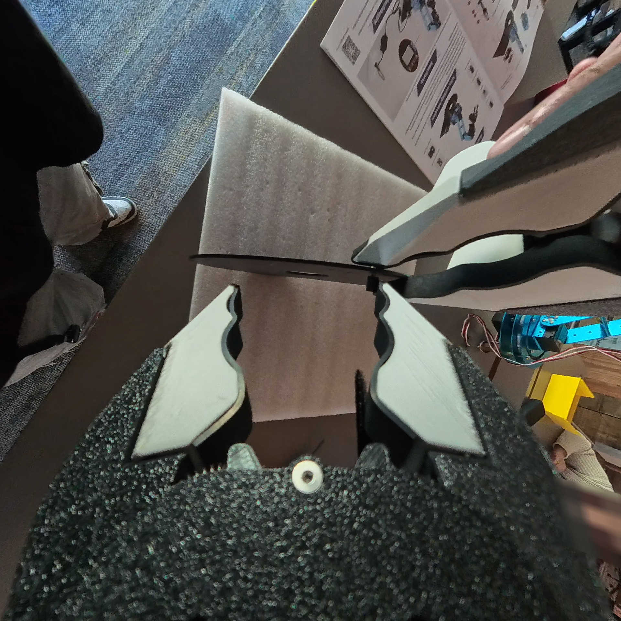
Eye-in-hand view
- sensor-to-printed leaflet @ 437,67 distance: 35.1 cm.
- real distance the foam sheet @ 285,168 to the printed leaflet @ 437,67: 28.1 cm.
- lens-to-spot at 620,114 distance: 6.4 cm.
